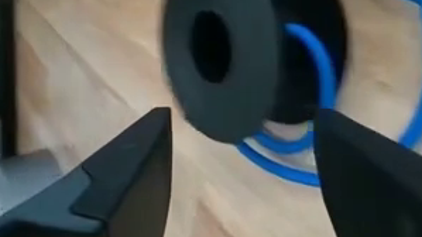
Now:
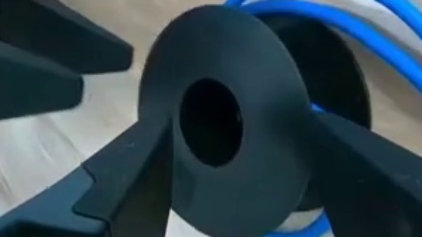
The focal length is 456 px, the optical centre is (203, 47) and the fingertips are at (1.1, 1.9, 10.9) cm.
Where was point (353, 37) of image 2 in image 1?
out of view
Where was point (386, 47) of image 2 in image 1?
out of view
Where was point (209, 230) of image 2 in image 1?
[216, 136]
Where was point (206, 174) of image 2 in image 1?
[211, 90]
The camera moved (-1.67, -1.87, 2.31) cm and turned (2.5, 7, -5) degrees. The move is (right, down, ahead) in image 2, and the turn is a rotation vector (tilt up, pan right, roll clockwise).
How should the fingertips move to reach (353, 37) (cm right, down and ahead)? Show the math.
Match in image 1: out of view, so can't triangulate
Depth ≈ 12.9 cm
Right of the camera = (x − centre x) × depth ÷ focal length = (353 − 203) × 12.9 ÷ 456 = 4.2 cm
Down from the camera = (y − centre y) × depth ÷ focal length = (37 − 47) × 12.9 ÷ 456 = -0.3 cm
From the fingertips = (right, down, depth) − fingertips = (4.2, -0.3, 12.9) − (1.1, 1.9, 10.9) = (3.1, -2.2, 2.0) cm
If I closed now, would that point be between the fingertips? no
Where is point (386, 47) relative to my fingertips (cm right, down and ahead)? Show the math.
Match in image 1: out of view, so can't triangulate
Depth ≈ 12.2 cm
Right of the camera = (x − centre x) × depth ÷ focal length = (386 − 203) × 12.2 ÷ 456 = 4.9 cm
Down from the camera = (y − centre y) × depth ÷ focal length = (47 − 47) × 12.2 ÷ 456 = 0.0 cm
From the fingertips = (right, down, depth) − fingertips = (4.9, 0.0, 12.2) − (1.1, 1.9, 10.9) = (3.8, -1.9, 1.3) cm
If I closed now, would that point be between the fingertips? no
